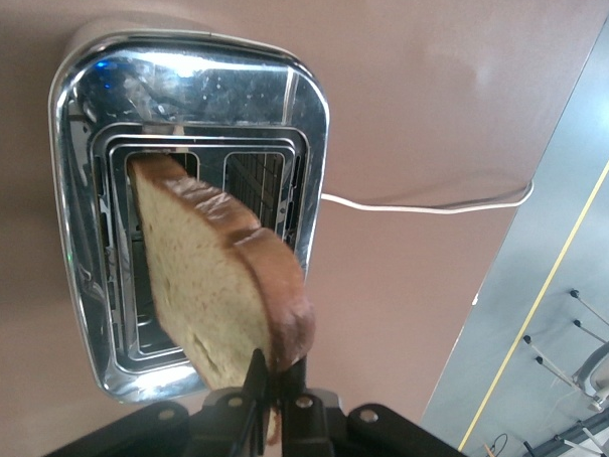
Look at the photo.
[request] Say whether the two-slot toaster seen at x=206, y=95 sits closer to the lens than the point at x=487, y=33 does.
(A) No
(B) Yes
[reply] (B)
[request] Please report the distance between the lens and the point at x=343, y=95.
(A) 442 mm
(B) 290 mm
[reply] (A)
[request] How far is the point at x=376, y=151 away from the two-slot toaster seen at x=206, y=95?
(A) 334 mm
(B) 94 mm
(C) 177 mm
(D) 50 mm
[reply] (A)
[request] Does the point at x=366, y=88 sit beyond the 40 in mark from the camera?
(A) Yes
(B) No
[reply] (B)
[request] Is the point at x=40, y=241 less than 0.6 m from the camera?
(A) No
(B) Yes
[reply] (B)
